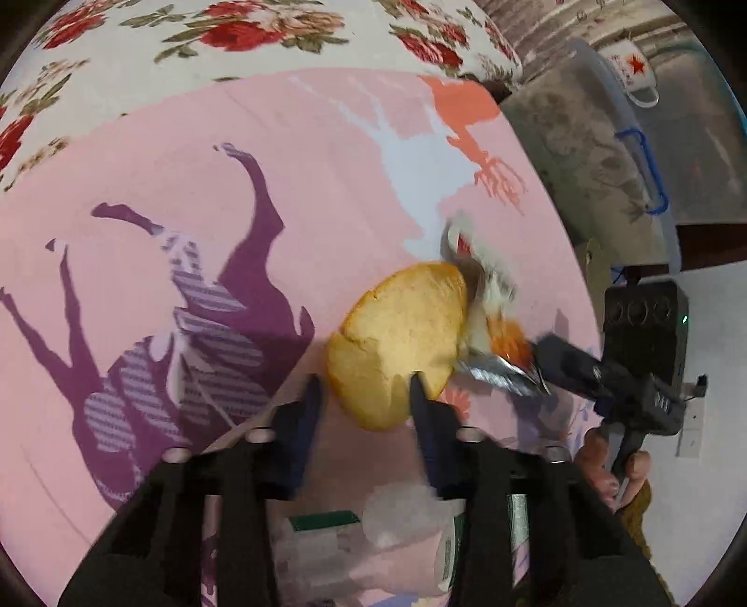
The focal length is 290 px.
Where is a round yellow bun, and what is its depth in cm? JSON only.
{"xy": [403, 327], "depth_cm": 13.1}
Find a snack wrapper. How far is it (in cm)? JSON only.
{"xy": [494, 346], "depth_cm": 14.3}
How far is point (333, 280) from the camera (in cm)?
14.0
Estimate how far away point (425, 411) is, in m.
0.09
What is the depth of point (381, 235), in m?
0.16
